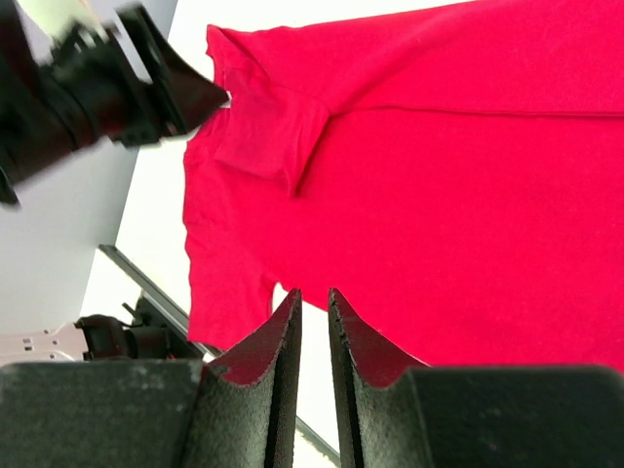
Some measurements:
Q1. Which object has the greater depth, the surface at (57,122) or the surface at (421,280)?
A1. The surface at (421,280)

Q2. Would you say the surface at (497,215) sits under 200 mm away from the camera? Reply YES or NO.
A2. NO

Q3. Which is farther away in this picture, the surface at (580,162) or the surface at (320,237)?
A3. The surface at (320,237)

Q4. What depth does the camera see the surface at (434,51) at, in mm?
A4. About 382 mm

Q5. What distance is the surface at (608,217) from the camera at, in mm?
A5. About 297 mm

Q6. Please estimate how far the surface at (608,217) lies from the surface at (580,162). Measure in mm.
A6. About 50 mm

